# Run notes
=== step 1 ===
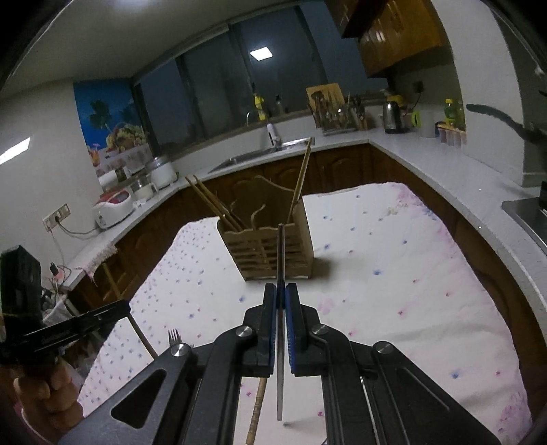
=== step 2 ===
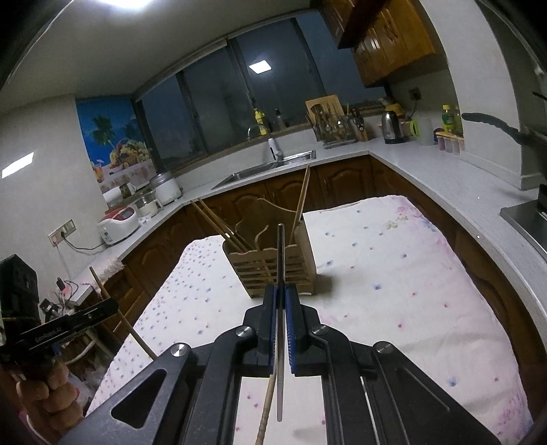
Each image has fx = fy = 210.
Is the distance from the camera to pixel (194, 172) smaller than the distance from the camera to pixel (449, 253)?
no
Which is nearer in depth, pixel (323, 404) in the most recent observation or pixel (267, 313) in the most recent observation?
pixel (267, 313) in the most recent observation
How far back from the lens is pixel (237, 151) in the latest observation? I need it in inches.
73.7
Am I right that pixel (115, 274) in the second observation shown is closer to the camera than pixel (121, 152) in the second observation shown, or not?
yes
